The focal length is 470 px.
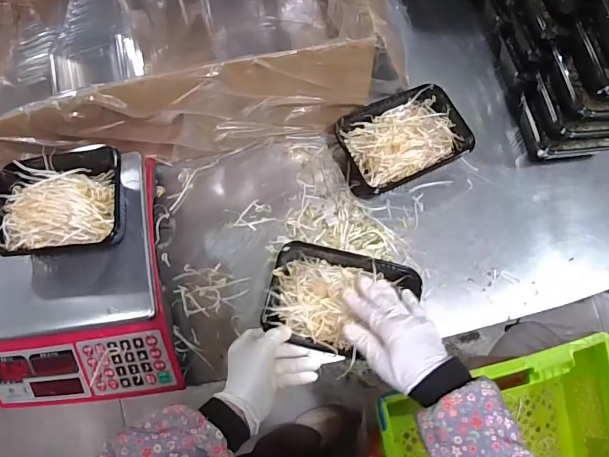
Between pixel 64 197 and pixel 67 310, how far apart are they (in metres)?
0.138

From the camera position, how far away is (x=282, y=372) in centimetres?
53.7

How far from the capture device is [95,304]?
0.525 m

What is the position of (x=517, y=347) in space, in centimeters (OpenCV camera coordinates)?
(45.3, 26.0, 91.8)

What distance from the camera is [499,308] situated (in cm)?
61.7

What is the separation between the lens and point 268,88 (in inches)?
22.25

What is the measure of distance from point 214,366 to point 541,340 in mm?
683

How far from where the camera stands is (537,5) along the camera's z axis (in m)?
0.569

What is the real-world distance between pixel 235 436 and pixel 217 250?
27.4 cm

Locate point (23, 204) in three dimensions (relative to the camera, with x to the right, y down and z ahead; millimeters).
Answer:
(-343, -26, 503)

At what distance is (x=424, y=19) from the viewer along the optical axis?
2.609ft

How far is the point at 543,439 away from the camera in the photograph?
754mm

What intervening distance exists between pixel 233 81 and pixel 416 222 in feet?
1.045

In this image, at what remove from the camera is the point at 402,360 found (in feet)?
1.492

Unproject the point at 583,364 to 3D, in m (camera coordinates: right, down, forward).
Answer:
(0.501, 0.253, 0.724)

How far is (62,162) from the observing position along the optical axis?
1.720 ft

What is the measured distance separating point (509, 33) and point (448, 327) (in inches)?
19.15
